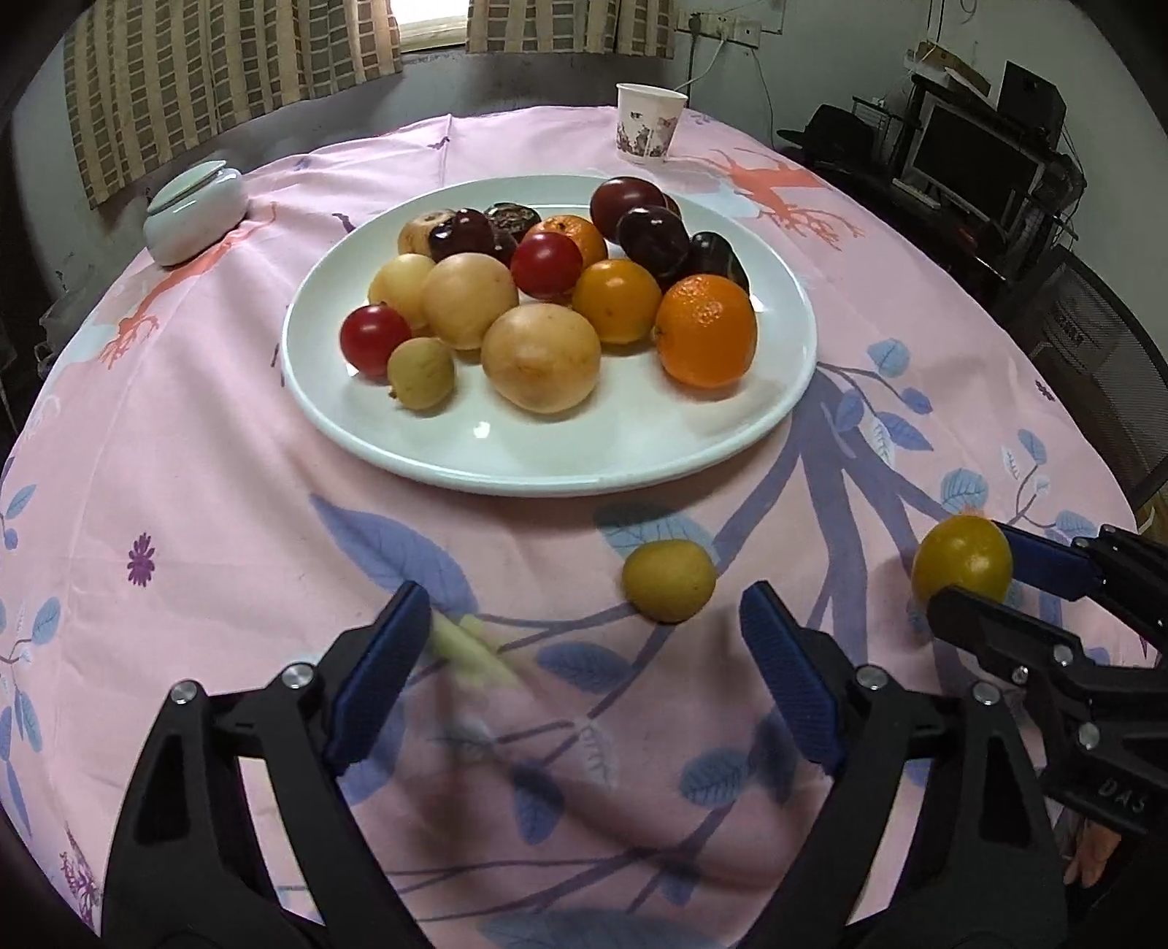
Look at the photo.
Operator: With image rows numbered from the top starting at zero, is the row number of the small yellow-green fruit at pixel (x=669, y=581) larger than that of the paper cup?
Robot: Yes.
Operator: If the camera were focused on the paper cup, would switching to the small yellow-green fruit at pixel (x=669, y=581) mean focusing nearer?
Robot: Yes.
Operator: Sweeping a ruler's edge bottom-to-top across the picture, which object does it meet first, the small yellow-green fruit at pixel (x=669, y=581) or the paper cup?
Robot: The small yellow-green fruit.
